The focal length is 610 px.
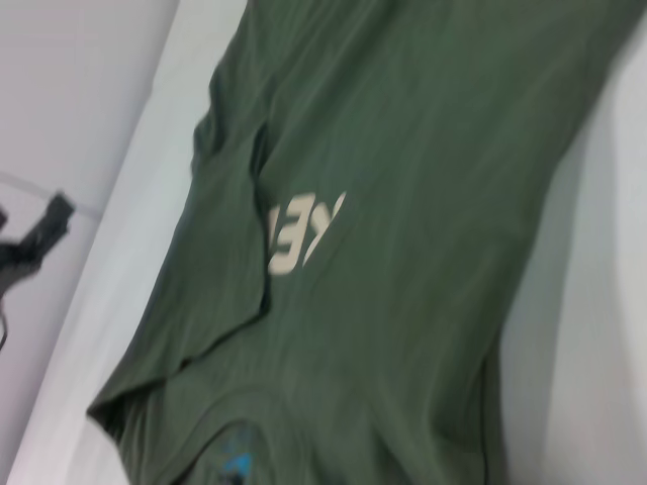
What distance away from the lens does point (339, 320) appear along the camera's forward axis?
0.326 m

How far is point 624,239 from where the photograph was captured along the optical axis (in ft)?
0.730

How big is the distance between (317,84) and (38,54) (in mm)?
646

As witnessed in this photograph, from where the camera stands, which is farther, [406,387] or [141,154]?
[141,154]

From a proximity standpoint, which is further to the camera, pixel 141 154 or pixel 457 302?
pixel 141 154

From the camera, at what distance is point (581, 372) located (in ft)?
0.718

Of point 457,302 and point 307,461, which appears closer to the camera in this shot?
point 457,302

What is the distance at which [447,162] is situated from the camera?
0.980ft

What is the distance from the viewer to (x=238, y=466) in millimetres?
359

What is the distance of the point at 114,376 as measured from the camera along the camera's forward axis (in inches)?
20.36

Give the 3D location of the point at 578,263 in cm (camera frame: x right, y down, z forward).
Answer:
(9.5, 0.7, 23.4)

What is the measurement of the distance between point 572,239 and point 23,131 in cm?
86.4

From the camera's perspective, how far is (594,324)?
221 mm

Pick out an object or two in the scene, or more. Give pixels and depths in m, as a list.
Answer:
- shirt [425, 202]: 0.299 m

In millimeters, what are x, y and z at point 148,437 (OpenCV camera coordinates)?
(-139, 147, 474)

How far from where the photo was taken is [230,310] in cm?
43.4

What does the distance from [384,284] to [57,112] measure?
79.0cm

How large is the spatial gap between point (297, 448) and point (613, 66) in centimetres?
23.0
